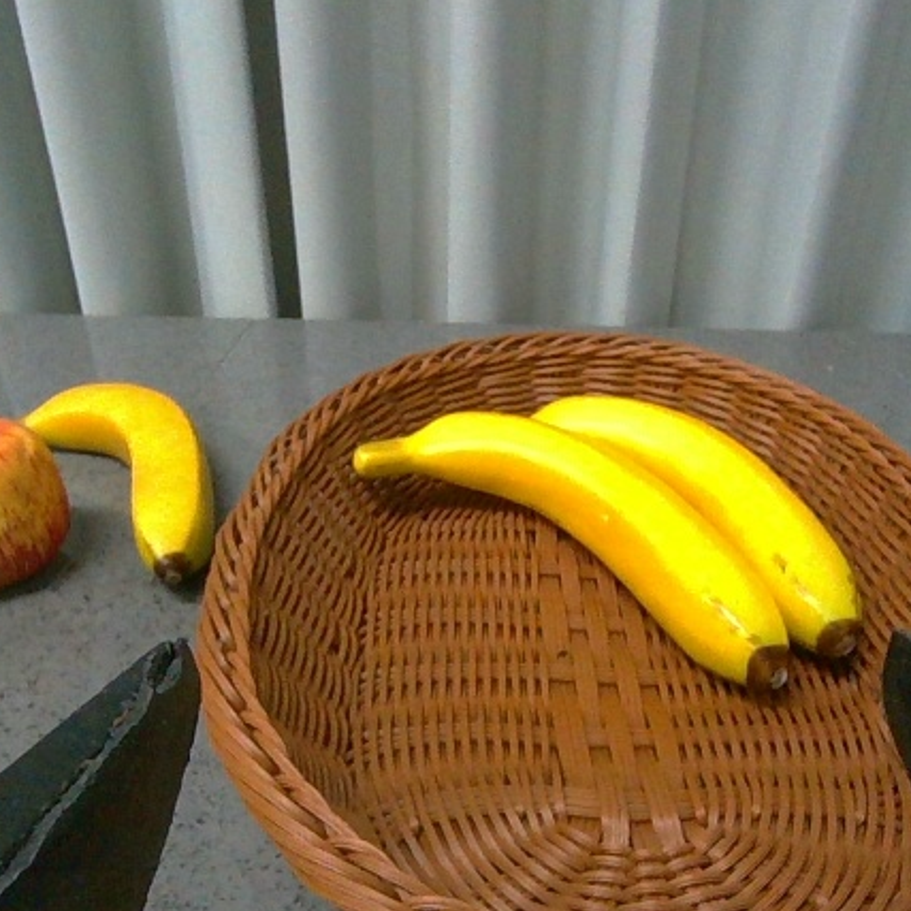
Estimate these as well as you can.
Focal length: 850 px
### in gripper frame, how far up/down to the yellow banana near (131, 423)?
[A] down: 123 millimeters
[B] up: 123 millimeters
[A] down: 123 millimeters

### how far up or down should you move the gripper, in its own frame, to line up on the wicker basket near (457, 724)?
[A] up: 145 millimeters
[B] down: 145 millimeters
[B] down: 145 millimeters

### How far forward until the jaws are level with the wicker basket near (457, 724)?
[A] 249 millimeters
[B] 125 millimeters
[B] 125 millimeters

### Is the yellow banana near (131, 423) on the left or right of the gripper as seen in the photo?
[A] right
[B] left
[B] left

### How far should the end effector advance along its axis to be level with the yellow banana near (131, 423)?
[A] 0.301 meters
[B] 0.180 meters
[A] 0.301 meters

